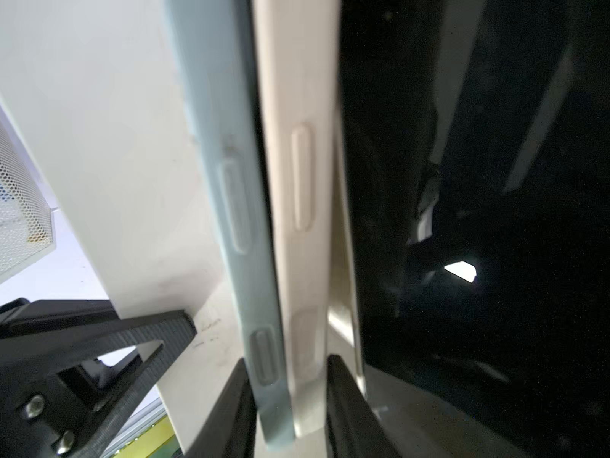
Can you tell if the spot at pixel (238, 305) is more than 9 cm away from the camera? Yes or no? No.
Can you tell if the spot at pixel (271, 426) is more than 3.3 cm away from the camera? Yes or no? Yes.
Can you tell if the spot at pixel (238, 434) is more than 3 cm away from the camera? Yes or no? Yes.
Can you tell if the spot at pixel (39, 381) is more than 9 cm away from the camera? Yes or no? Yes.
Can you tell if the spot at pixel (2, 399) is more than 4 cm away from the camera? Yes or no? Yes.
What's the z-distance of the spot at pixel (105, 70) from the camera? 3.5 in.
